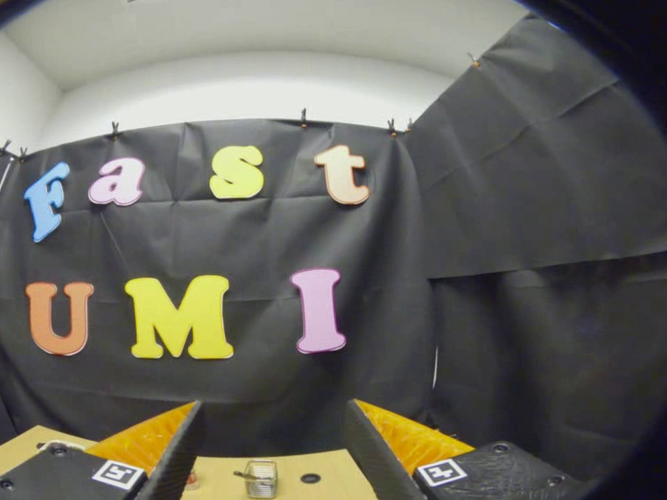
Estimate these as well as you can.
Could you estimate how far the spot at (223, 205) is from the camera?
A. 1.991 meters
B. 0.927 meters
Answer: B
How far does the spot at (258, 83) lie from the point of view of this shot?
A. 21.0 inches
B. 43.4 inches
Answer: B
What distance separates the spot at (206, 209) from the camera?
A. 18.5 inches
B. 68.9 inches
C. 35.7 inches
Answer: C
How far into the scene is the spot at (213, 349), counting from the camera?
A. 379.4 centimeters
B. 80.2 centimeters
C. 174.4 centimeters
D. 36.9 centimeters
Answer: B
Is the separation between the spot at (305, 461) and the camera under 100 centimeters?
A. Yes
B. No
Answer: A
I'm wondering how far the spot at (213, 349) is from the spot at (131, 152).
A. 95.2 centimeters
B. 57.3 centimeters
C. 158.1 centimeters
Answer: A
